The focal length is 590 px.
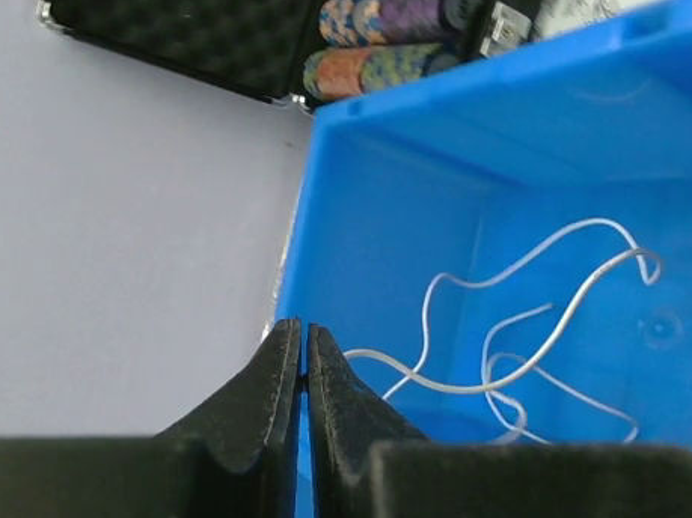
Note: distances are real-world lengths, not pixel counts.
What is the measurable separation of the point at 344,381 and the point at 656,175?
0.665 feet

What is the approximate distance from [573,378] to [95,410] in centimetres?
40.7

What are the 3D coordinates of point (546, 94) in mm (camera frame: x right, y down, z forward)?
(63, -52, 190)

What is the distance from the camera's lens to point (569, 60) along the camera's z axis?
169 millimetres

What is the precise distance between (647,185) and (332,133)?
0.141 meters

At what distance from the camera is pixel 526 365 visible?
0.292 m

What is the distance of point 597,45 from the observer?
6.34 inches

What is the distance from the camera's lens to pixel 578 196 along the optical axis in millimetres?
287

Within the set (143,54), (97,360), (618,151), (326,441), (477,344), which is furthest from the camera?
(97,360)

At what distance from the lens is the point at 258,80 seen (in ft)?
1.641

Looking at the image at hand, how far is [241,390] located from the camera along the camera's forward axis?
0.096 m

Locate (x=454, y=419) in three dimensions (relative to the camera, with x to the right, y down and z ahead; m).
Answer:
(0.056, 0.084, 0.312)

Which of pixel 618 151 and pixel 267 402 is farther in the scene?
pixel 618 151

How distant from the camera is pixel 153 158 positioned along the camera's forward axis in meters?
0.504

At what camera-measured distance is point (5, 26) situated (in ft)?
1.443

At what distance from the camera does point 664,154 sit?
223mm

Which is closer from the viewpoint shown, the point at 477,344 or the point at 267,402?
the point at 267,402

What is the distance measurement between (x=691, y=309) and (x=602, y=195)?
0.065 meters

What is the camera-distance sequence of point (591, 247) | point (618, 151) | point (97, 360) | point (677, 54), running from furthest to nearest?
point (97, 360), point (591, 247), point (618, 151), point (677, 54)

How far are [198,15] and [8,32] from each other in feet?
0.482

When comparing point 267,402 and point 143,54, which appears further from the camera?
point 143,54

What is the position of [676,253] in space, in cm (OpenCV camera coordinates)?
(13.3, -0.2, 24.6)

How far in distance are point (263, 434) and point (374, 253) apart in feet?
0.745
